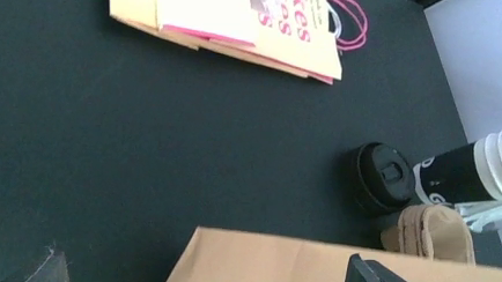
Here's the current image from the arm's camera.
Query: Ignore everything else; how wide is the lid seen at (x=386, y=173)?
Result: 77 millimeters
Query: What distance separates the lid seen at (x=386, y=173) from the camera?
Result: 531 millimeters
